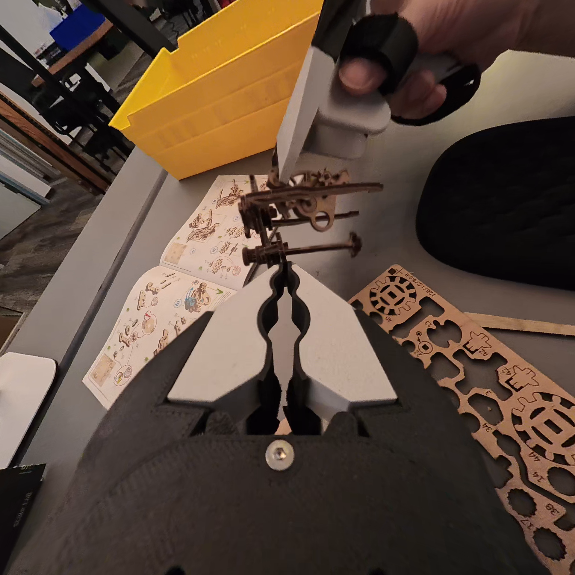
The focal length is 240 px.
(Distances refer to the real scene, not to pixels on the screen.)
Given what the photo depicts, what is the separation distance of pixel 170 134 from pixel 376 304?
32.8 centimetres

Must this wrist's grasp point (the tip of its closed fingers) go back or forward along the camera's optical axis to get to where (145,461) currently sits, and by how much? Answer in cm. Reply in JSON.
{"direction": "back", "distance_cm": 10.3}

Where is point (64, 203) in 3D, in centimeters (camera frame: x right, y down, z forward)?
(-265.6, -99.9, 286.9)

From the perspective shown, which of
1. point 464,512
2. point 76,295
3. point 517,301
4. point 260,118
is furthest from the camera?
point 76,295

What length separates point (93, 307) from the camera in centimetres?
31.9

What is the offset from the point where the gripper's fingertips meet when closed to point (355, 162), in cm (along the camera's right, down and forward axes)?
(7.1, -11.6, 9.9)

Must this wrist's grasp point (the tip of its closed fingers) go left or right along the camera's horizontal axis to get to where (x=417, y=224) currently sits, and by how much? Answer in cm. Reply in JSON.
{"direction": "right", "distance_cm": 10.0}

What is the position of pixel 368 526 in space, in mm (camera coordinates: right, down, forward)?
(14, 41, 41)

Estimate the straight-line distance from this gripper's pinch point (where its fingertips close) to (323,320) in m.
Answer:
0.069

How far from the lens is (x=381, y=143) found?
0.250 meters

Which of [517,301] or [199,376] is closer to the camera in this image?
[199,376]

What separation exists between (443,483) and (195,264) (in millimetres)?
269

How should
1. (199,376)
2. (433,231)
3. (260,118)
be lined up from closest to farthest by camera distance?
(199,376) < (433,231) < (260,118)

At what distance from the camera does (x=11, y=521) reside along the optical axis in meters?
0.200

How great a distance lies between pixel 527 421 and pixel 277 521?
0.477 feet

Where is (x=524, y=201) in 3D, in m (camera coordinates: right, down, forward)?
(0.149, -0.054, 0.152)

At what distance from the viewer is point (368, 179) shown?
0.234 metres

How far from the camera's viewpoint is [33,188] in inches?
120.46

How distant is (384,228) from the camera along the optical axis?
0.204 meters

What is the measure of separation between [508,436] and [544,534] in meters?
0.036

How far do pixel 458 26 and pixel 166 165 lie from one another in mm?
356

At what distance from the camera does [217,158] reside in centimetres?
34.2

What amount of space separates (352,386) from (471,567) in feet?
0.117

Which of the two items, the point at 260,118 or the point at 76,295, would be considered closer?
the point at 260,118

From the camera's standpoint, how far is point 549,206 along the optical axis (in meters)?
0.144

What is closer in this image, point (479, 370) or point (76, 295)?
point (479, 370)

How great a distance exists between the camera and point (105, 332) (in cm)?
28.6
